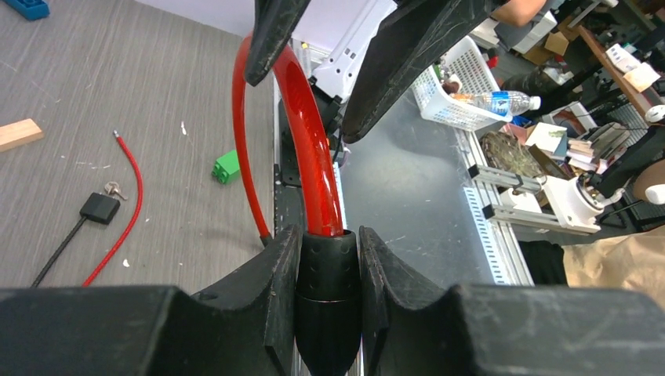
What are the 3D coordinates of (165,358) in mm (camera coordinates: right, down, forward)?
(-17, 17, 34)

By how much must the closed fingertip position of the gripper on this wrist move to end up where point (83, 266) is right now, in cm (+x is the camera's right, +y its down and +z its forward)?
(-29.0, 7.3, 24.5)

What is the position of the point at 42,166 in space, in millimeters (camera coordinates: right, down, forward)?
(-370, -29, 428)

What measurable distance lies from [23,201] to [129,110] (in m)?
0.19

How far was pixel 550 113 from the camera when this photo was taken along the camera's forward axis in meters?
3.13

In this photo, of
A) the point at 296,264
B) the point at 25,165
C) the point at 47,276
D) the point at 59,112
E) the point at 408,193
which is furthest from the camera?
the point at 408,193

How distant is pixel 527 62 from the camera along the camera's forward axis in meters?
3.84

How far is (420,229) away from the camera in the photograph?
671 millimetres

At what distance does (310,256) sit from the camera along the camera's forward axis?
115 mm

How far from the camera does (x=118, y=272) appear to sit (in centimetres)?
40.8

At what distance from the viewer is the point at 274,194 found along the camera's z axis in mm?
565

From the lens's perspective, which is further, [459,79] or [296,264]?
[459,79]

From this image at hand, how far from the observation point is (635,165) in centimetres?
75.9

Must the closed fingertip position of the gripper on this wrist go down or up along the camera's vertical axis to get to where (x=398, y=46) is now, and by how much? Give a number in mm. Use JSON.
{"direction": "up", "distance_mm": 78}

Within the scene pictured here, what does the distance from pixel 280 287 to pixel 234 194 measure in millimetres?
468

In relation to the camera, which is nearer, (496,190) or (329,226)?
(329,226)

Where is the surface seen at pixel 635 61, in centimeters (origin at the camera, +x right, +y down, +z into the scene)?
(201.3, -84.7, 223.2)

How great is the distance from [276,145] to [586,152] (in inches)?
104.70

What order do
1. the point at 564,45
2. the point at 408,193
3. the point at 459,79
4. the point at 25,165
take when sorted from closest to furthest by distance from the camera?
the point at 25,165 < the point at 408,193 < the point at 459,79 < the point at 564,45

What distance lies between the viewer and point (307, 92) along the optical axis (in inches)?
5.36

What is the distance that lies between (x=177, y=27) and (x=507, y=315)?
0.77 metres

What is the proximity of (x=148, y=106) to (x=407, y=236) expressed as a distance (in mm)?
502

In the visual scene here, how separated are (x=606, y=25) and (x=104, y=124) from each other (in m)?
4.74

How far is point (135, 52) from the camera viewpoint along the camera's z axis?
1.907 ft

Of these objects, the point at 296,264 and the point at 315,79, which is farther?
the point at 315,79

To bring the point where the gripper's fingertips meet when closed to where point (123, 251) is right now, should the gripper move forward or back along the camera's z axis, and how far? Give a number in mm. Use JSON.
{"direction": "forward", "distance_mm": 272}

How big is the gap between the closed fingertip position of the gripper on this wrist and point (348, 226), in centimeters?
45.1
